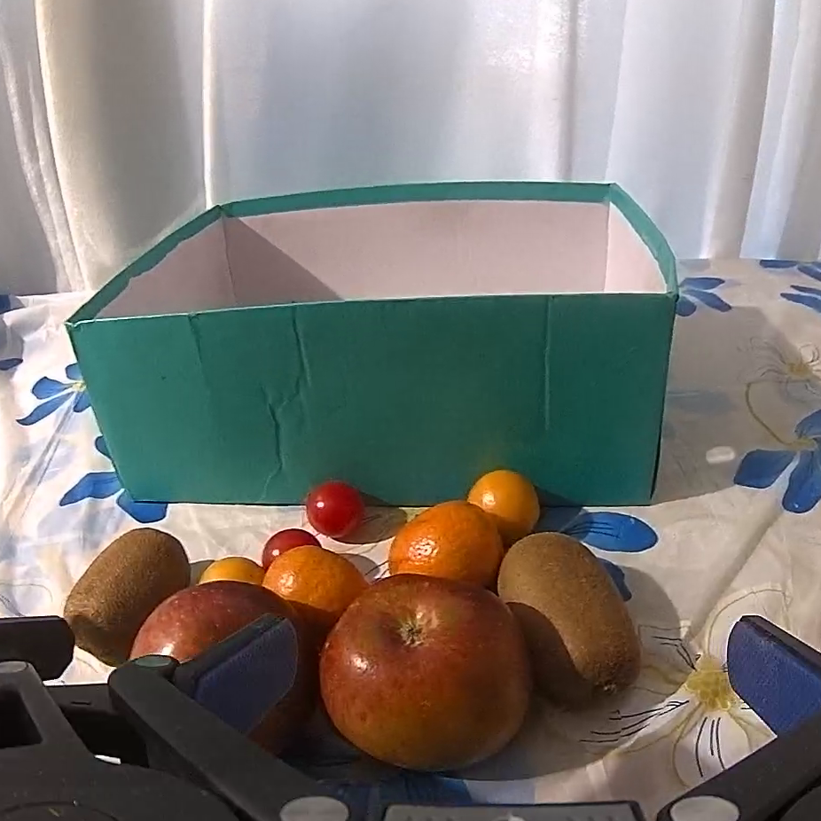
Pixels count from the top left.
**Looking at this photo, what's the depth of the dark red apple near [424, 667]?**
180 millimeters

**how wide would u say the dark red apple near [424, 667] is**
64 millimeters

**Let me know the depth of the kiwi near [582, 638].**
213 millimeters

**What is the distance between the camera and the teal cardboard box near [400, 342]?**
259 millimeters

